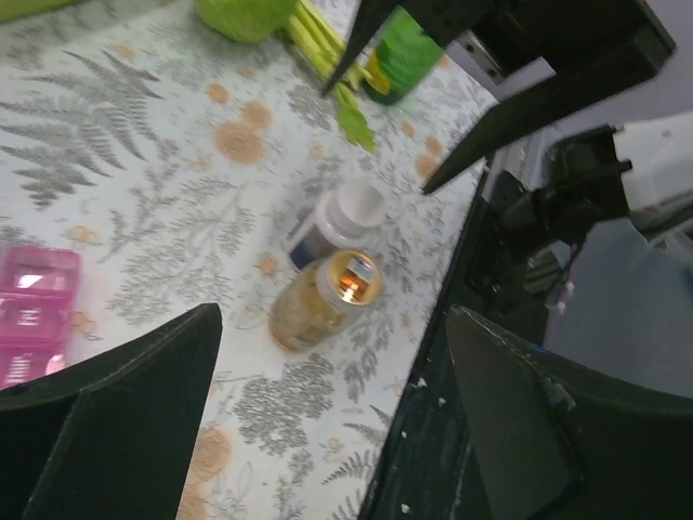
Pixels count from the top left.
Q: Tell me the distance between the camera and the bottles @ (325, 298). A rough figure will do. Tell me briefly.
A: Looks like 26 centimetres.
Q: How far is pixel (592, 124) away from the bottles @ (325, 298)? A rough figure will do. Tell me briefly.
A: My estimate is 61 centimetres.
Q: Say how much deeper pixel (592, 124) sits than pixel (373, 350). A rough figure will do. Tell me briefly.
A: Something like 29 centimetres.
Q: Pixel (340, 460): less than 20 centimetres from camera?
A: no
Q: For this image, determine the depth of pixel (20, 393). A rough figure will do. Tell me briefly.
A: I'd estimate 7 centimetres.
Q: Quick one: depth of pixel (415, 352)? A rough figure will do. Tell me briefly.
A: Roughly 38 centimetres from the viewpoint.
